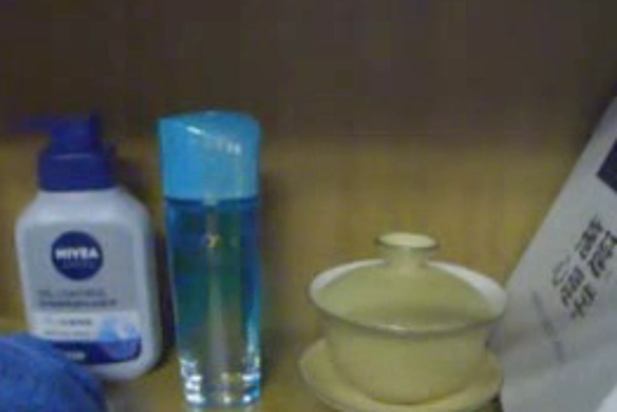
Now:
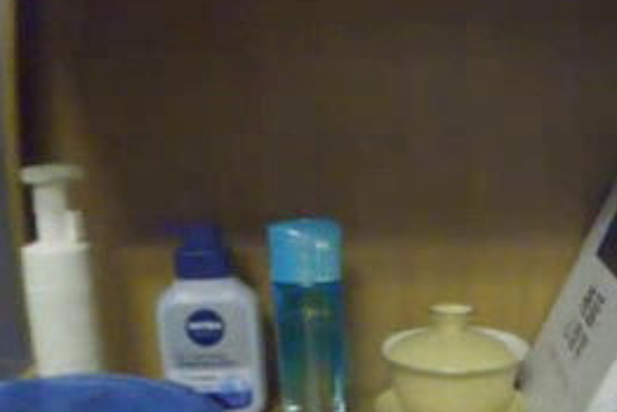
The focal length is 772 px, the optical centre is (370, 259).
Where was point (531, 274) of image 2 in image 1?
[505, 195]
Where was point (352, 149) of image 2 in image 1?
[280, 26]
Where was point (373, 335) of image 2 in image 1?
[299, 269]
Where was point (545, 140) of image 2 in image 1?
[534, 26]
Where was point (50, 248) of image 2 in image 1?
out of view
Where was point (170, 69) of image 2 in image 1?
out of view
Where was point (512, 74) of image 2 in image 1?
out of view
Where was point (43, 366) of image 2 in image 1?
out of view
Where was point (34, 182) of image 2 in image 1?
out of view
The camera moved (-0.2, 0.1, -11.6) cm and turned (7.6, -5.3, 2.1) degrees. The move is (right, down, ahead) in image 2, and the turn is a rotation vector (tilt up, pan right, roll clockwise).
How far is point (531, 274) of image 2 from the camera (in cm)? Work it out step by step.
Same point in image 1: (505, 195)
Lens distortion: too large to triangulate
Estimated depth ≈ 49.9 cm
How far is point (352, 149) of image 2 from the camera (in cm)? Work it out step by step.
Same point in image 1: (280, 26)
Lens distortion: too large to triangulate
Estimated depth ≈ 49.2 cm
